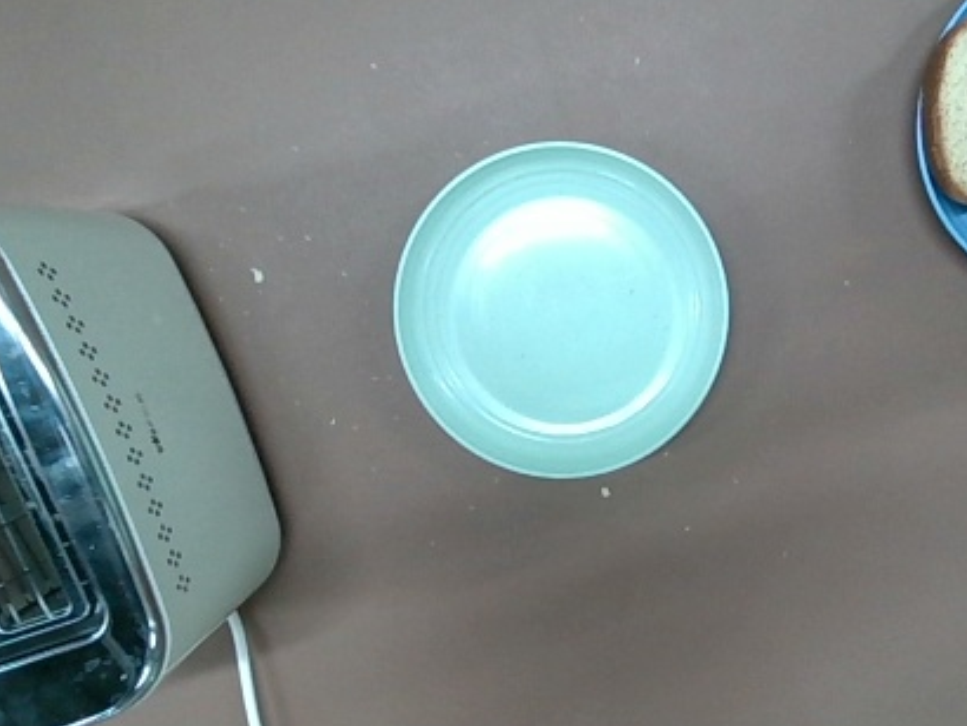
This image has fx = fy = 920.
Input: What's the z-distance of the blue plate at (x=562, y=284) from the camera?
a. 22 inches
b. 37 inches
c. 13 inches
Output: a.
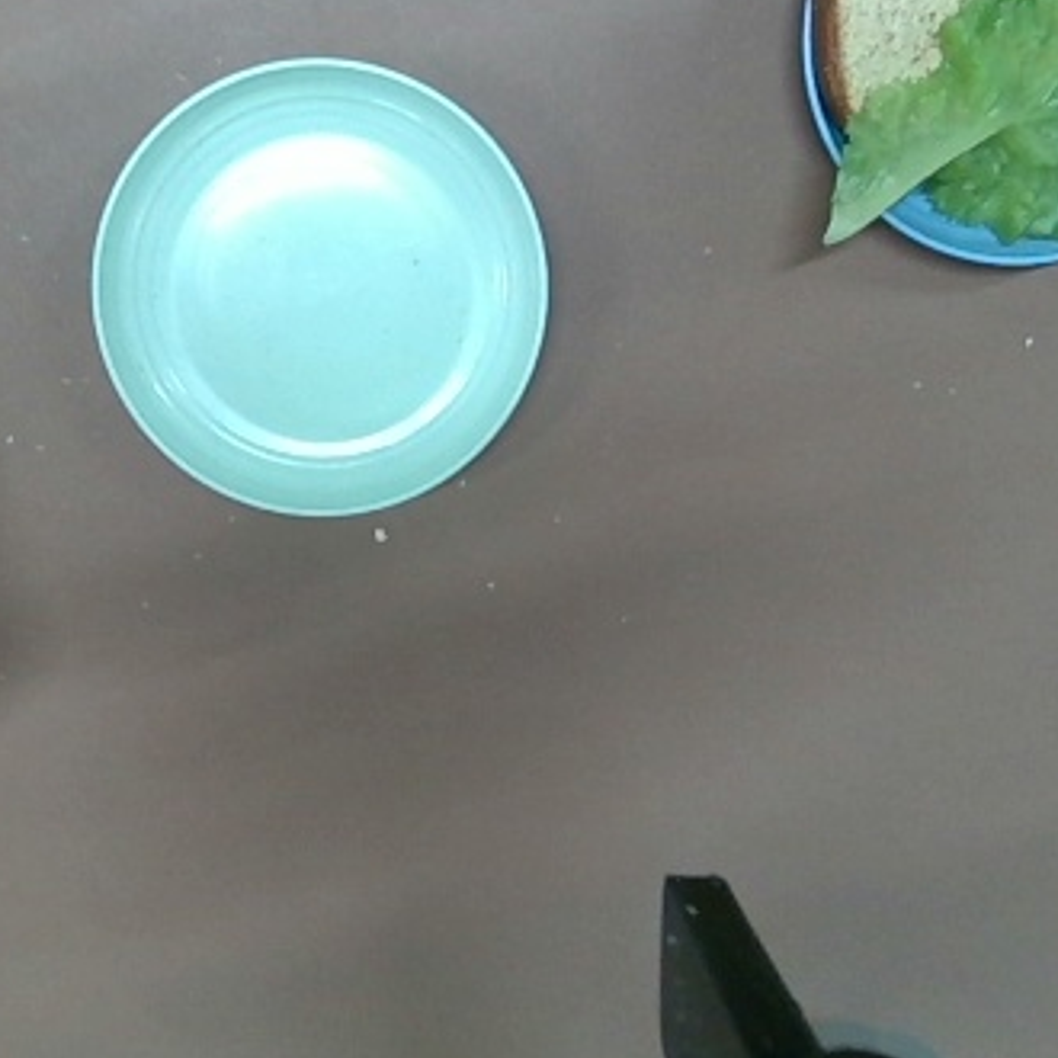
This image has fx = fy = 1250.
Input: What's the z-distance of the blue plate at (x=322, y=258) from the camera?
a. 10 inches
b. 22 inches
Output: b.
